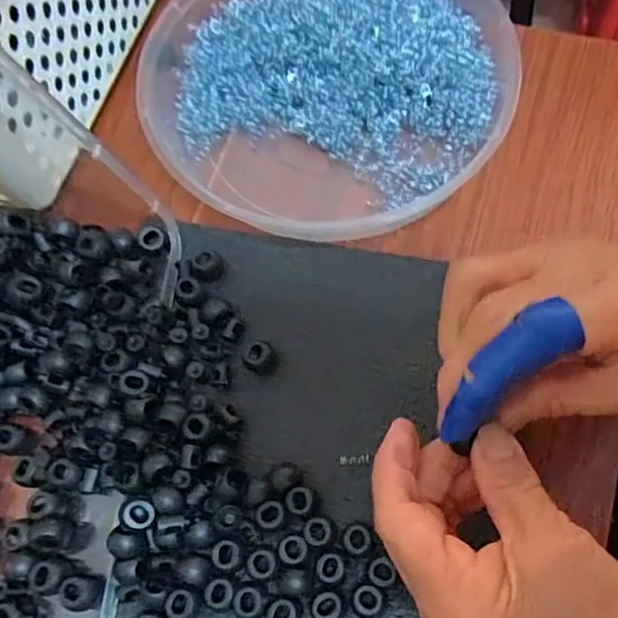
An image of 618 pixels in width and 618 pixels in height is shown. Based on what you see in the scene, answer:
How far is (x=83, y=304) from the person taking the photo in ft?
1.142

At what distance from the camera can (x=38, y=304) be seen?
350mm

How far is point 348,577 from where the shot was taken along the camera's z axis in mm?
269

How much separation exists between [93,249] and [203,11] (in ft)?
0.646

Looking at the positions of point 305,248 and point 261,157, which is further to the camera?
point 261,157

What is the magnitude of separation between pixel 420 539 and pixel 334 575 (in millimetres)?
100

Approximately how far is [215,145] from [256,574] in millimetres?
282

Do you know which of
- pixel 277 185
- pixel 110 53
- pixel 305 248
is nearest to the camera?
pixel 305 248

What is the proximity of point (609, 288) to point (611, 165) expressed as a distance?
0.233 meters

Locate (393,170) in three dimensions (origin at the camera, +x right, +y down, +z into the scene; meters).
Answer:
(0.059, -0.086, 0.384)

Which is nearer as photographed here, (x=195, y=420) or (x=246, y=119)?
(x=195, y=420)

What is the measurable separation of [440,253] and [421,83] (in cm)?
11.3

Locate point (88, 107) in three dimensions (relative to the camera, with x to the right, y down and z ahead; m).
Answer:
(-0.136, -0.125, 0.437)

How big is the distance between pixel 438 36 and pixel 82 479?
0.344 m

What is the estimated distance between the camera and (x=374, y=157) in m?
0.391

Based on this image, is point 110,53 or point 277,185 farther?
point 110,53

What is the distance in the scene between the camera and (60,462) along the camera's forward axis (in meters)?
0.313

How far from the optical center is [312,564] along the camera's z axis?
268 mm

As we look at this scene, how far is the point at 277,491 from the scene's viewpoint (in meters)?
0.288

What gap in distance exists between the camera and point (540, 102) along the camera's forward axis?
39.4cm

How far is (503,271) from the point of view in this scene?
20.8cm

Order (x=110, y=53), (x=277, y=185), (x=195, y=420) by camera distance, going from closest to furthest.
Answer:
1. (x=195, y=420)
2. (x=277, y=185)
3. (x=110, y=53)

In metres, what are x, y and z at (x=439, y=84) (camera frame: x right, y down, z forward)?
(0.090, -0.142, 0.390)
